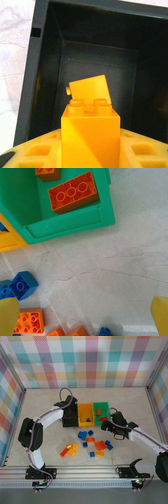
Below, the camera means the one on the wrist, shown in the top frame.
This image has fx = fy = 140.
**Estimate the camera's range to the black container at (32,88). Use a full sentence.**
The black container at (32,88) is at a depth of 0.099 m.

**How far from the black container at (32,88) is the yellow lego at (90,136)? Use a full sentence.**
A straight line from the yellow lego at (90,136) to the black container at (32,88) would be 0.054 m long.

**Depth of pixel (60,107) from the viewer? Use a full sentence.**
In this image, the depth of pixel (60,107) is roughly 0.172 m.

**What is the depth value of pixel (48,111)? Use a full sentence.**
From the lens, pixel (48,111) is about 0.146 m away.

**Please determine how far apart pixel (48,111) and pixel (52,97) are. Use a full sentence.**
Pixel (48,111) and pixel (52,97) sit about 0.018 m from each other.

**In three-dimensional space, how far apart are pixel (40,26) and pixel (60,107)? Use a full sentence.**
The vector from pixel (40,26) to pixel (60,107) has a length of 0.101 m.

